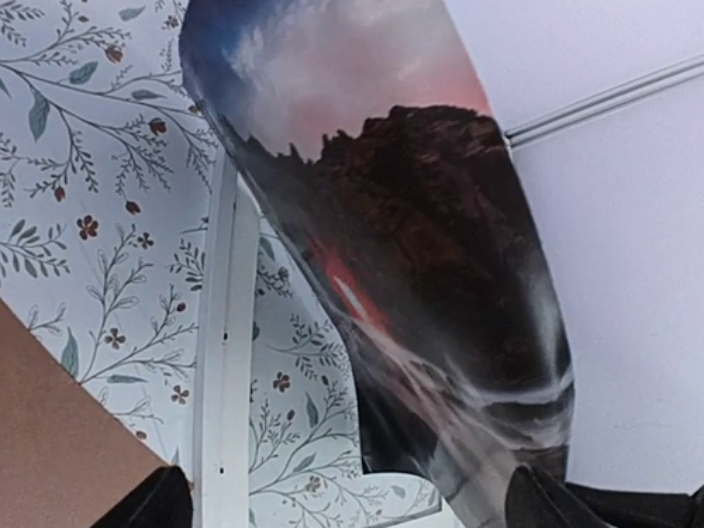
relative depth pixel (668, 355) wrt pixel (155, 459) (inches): 14.2
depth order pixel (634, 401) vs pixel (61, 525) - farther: pixel (634, 401)
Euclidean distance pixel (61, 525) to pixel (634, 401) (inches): 31.2
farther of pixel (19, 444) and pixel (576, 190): pixel (576, 190)
